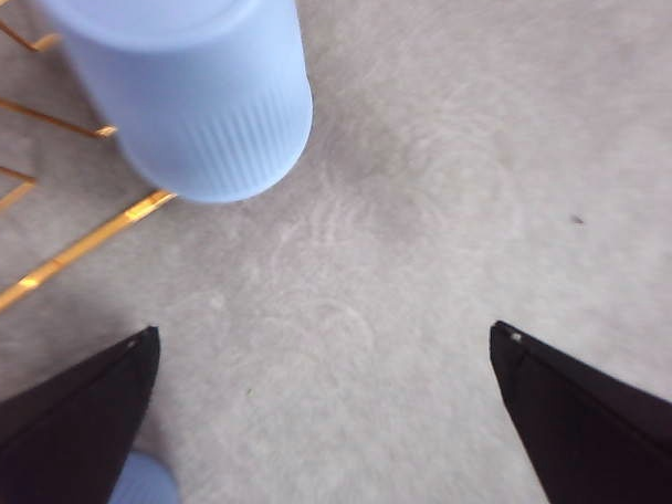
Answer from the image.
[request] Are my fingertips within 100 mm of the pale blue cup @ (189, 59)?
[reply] Yes.
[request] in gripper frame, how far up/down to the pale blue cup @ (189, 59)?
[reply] Up 70 mm.
